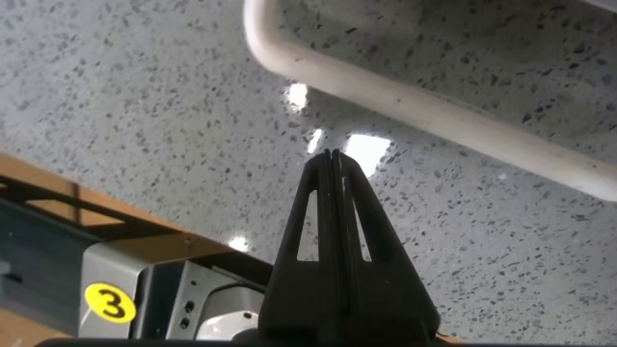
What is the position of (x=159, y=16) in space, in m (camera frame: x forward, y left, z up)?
(0.137, 0.065, 0.071)

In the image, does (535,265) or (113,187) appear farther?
(113,187)

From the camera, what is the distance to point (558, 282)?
0.17 m

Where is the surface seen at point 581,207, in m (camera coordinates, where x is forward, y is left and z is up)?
(0.143, -0.127, -0.014)

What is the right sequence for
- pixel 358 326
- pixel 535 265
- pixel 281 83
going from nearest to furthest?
1. pixel 358 326
2. pixel 281 83
3. pixel 535 265

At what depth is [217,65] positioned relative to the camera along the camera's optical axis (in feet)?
0.47

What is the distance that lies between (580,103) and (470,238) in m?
0.08

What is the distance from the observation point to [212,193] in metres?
0.18

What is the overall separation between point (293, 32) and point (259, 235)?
11.5cm

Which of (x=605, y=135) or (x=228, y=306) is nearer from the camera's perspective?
(x=605, y=135)

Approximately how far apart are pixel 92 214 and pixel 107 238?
0.03 meters

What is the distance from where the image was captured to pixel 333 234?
0.277 feet

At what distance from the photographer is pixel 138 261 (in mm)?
269

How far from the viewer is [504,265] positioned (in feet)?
0.55

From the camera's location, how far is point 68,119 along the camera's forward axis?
17.3cm

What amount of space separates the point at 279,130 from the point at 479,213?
0.351ft

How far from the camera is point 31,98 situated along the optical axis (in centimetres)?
17.1

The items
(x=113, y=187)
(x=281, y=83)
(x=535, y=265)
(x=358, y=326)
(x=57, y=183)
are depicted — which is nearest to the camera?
(x=358, y=326)

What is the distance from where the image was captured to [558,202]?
14.4 cm

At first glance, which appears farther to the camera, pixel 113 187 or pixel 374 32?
pixel 113 187

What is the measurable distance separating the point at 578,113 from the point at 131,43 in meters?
0.20

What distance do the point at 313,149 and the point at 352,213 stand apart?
67 millimetres

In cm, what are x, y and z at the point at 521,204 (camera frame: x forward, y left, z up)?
(14.8, -10.2, -1.3)
